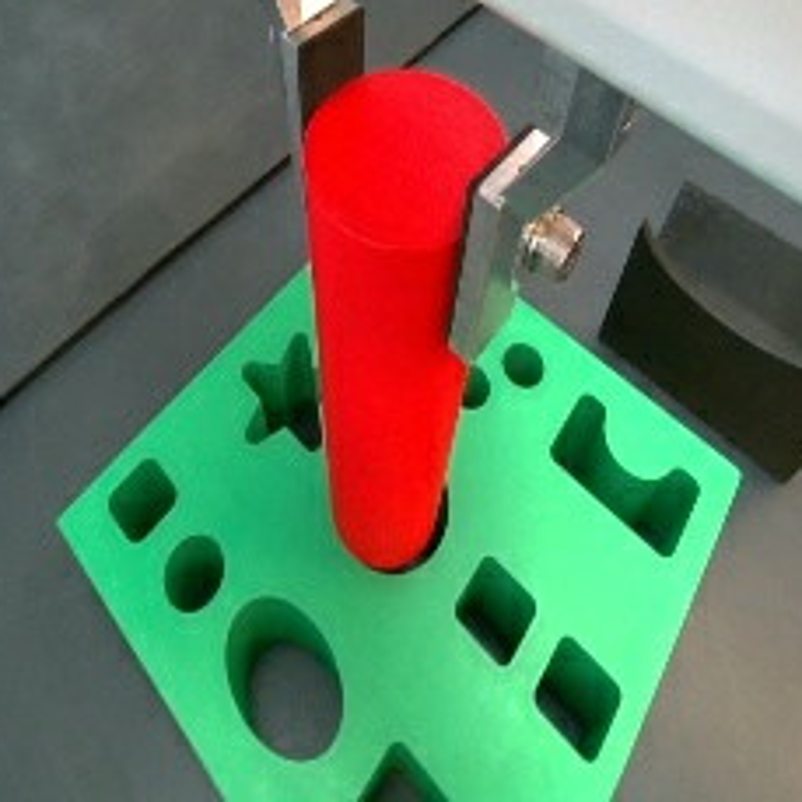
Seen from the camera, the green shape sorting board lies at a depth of 22.1 cm.
